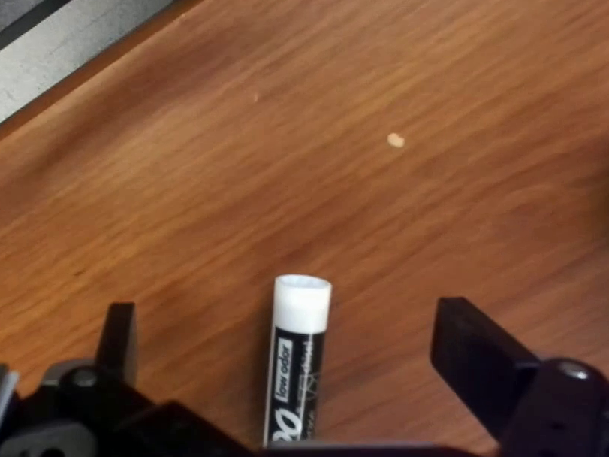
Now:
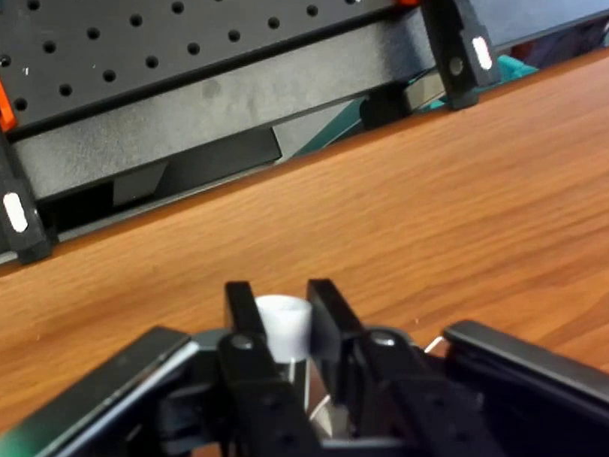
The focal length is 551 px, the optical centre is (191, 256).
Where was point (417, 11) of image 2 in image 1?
out of view
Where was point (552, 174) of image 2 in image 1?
out of view
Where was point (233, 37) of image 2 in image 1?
out of view
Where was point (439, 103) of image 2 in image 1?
out of view
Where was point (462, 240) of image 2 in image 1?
out of view
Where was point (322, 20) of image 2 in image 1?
out of view
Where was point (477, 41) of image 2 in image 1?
out of view
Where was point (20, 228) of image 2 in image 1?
out of view
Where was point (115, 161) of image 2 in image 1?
out of view
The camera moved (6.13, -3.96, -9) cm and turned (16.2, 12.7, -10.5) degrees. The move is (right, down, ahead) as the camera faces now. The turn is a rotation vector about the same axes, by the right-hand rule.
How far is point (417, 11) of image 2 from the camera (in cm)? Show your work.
Match in image 1: out of view, so can't triangulate
Depth by eye ≈ 34.3 cm
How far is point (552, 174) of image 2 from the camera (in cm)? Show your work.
Match in image 1: out of view, so can't triangulate
Depth by eye ≈ 32.7 cm
